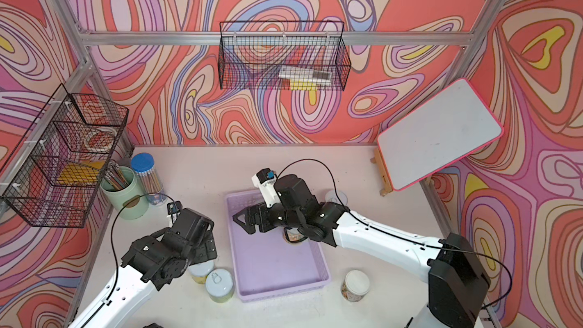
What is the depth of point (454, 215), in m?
1.044
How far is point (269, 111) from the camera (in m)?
1.146
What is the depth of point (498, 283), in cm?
84.6
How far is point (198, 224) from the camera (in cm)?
58.0
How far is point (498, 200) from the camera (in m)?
0.840
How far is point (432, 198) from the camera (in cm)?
110.3
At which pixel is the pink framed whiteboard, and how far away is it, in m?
(412, 149), 1.103 m
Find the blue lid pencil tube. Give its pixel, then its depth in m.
(142, 163), 0.908 m
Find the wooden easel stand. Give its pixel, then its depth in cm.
(388, 187), 103.5 cm
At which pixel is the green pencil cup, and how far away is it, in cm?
(121, 186), 93.9 cm
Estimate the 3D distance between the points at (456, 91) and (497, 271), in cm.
56.8
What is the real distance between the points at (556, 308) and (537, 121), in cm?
43.3
